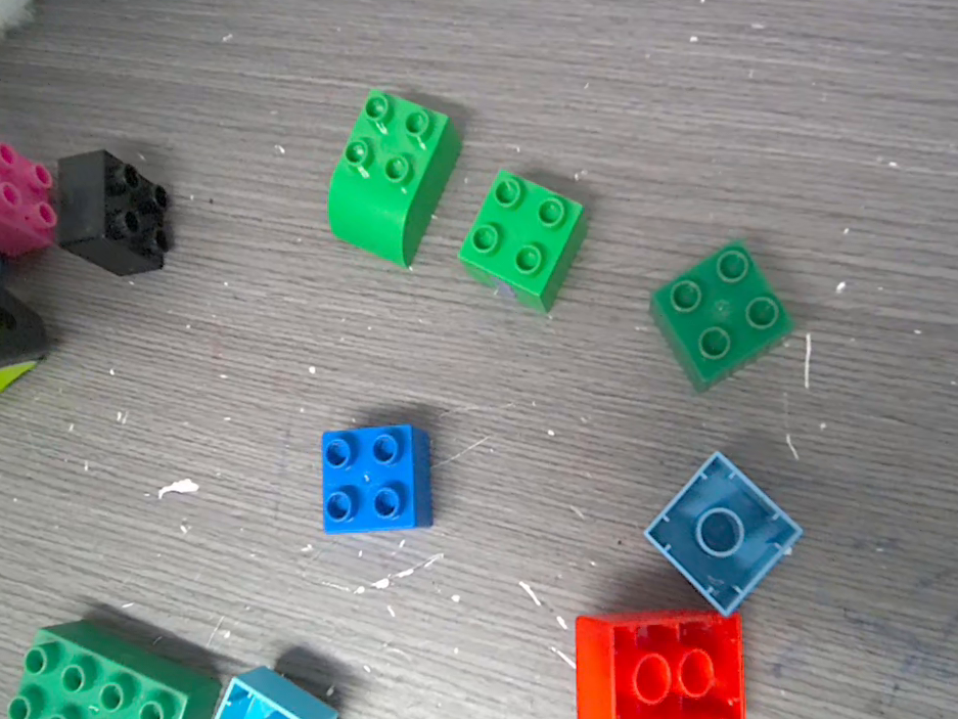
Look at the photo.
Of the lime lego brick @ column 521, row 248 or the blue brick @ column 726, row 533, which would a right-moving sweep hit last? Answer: the blue brick
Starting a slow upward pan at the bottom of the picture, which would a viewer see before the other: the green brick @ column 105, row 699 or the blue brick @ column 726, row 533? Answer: the green brick
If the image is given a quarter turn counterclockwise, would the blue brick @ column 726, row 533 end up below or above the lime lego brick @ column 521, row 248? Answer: above
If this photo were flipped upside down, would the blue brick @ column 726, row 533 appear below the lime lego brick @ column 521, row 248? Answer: no
